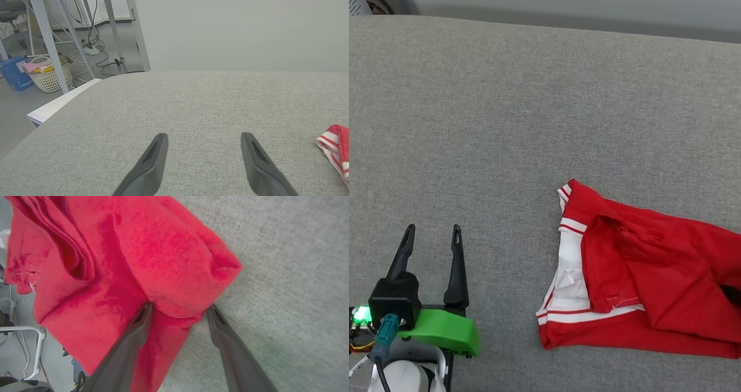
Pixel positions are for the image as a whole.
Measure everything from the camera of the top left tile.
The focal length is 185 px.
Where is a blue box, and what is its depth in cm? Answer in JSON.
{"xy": [13, 72], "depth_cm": 121.4}
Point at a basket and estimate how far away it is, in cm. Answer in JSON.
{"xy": [47, 70], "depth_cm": 115.1}
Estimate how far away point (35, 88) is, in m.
1.33
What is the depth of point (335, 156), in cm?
19.2
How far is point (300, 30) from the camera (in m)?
0.52
